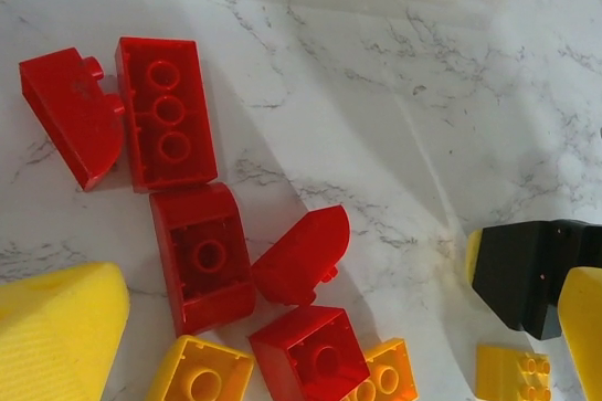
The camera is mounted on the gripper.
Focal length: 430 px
In the image, the red lego located at (171, 154) is, relative to the yellow lego located at (513, 378), on the left.
The red lego located at (171, 154) is the target; the vertical direction the yellow lego located at (513, 378) needs to travel in the image is up.
the red lego located at (171, 154) is the destination; in depth from the camera, the yellow lego located at (513, 378) goes closer
